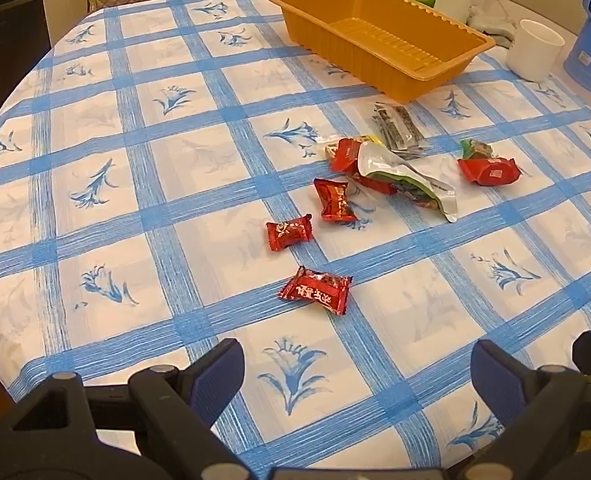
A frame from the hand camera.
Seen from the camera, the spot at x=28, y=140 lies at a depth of 0.46 m.
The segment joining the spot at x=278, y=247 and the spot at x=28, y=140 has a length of 0.34 m.
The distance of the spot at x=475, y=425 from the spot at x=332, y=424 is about 0.12 m.
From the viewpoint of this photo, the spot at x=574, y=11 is 1.19 m away.
